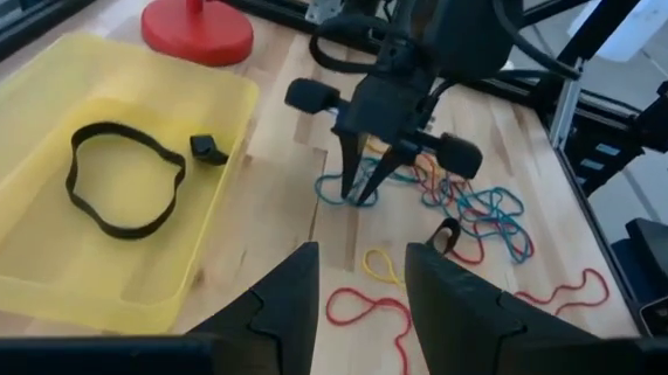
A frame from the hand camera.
Q: Does the surface at <215, 241> fall at a range of less than 30 inches from the camera? Write 1 for yes and 0 for no.
A: 1
Q: Estimate the distance between the camera and the surface at <33, 264>. (in inches) Reply in plain English.
A: The surface at <33, 264> sits about 10.6 inches away.
Q: Which object lies further away from the lens, the surface at <435, 272> or the surface at <665, 240>? Reply in plain English.
A: The surface at <665, 240>, I'd say.
Q: What's the depth to the surface at <421, 202>? (in inches) Reply in plain English.
A: About 17.2 inches.
Q: I'd like the distance from the camera to the surface at <544, 6>. (in inches) Reply in plain English.
A: Around 22.7 inches.
Q: i need the depth for the surface at <565, 282>
(in inches) Reply in plain English.
A: Close to 16.4 inches.
